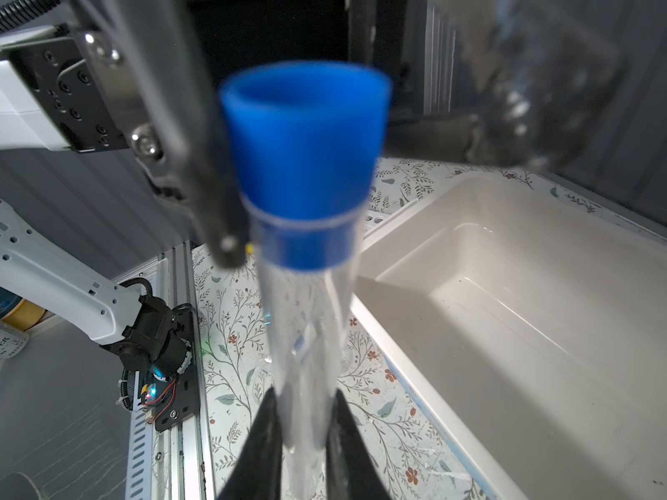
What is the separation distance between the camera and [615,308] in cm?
30.9

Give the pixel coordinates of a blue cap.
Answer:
(304, 143)

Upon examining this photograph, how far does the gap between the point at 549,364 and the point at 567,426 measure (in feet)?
0.203

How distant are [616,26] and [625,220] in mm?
261

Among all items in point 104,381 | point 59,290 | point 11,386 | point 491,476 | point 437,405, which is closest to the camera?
point 491,476

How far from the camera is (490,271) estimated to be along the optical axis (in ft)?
1.386

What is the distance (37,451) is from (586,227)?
81.7 centimetres

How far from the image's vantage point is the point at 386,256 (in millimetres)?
353

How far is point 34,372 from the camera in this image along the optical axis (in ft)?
1.729

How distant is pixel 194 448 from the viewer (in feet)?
1.283

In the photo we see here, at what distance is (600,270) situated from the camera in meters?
0.302

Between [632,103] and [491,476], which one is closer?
[491,476]

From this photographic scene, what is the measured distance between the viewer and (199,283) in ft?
1.932

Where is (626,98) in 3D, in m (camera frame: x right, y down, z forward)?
(0.425, -0.209, 0.451)

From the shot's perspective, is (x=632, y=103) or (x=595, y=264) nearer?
(x=595, y=264)

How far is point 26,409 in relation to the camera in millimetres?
479

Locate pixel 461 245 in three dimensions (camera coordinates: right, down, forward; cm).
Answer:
(18.3, -0.7, 42.7)

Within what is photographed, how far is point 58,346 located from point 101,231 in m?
0.248
